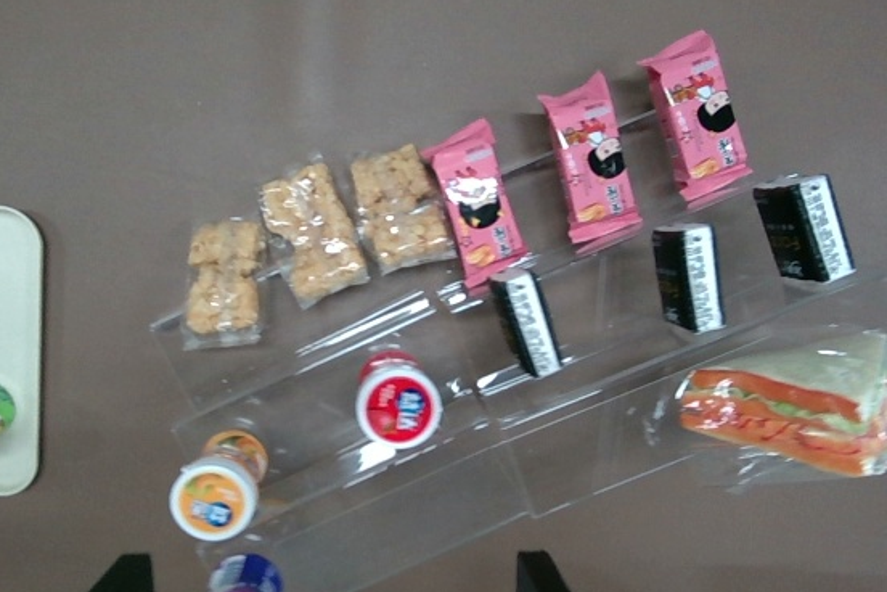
> What depth would a depth sensor at the camera report for the sandwich at (807, 404), in meters? Round it.
Roughly 0.35 m.
> What's the sideways correction so the jaws line up with the sandwich at (807, 404), in meters? Round it.
That's 0.25 m right.
